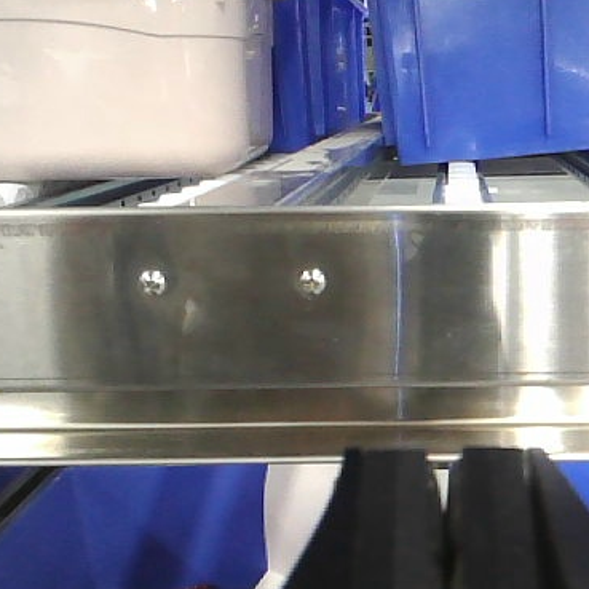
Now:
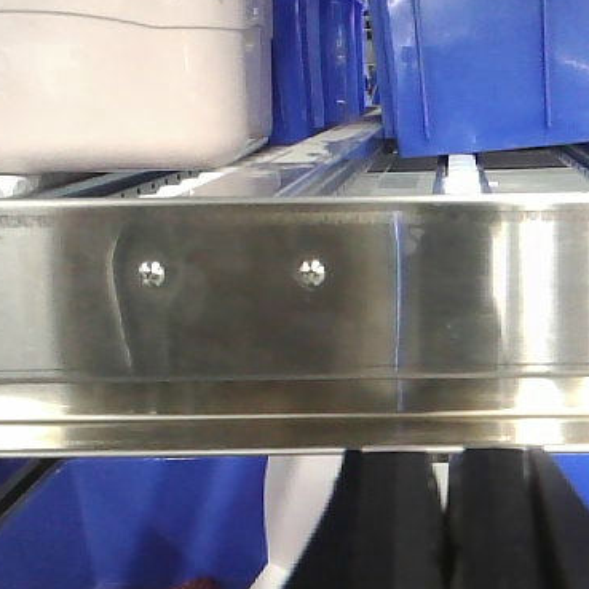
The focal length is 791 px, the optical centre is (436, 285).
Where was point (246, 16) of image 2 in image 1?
[247, 24]
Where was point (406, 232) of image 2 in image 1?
[406, 240]
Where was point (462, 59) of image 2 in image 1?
[462, 67]
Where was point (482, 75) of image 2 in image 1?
[482, 83]
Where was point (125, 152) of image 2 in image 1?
[126, 160]
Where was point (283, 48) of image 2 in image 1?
[283, 56]
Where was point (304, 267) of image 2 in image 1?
[304, 276]
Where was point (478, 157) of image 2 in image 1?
[478, 164]
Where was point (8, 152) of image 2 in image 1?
[10, 160]
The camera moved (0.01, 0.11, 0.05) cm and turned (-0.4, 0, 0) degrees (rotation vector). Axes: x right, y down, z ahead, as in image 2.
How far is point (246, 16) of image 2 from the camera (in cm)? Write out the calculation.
In image 1: (247, 24)
Lens distortion: small
Corrected for the turn = (247, 24) rotated by (0.4, 0, 0) degrees = (247, 18)
Shift in y = 18 - 16 = 2 px, too small to triangulate
Depth by eye ≈ 54.0 cm
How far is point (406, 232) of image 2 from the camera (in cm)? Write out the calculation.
In image 1: (406, 240)
Lens distortion: small
Corrected for the turn = (406, 240) rotated by (0.4, 0, 0) degrees = (406, 234)
Shift in y = 234 - 232 = 2 px, too small to triangulate
Depth by eye ≈ 27.2 cm
